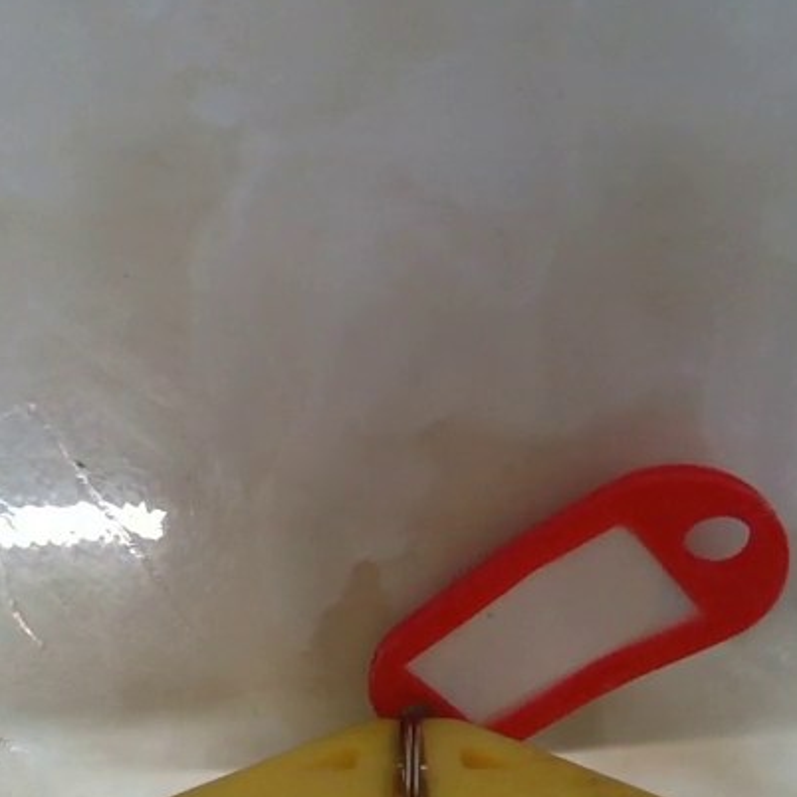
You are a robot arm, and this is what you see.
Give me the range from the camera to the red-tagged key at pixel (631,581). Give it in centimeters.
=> 8.7 centimeters, roughly.
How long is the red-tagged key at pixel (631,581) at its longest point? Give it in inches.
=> Around 2.0 inches, longest side.
